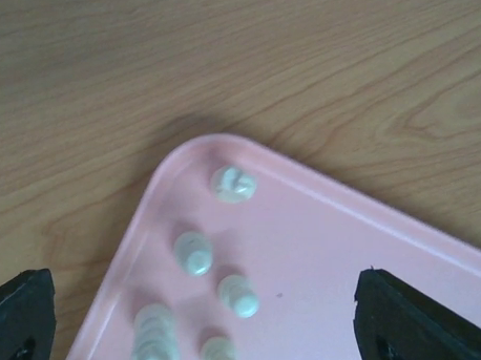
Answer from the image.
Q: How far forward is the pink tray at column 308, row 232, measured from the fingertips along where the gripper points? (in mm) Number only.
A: 93
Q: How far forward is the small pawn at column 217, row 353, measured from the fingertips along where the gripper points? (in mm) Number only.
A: 52
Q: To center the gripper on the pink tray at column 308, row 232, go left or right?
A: right
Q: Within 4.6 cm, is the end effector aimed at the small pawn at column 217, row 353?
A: no
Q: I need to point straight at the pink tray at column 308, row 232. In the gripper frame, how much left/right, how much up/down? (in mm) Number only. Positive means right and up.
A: [50, -51]
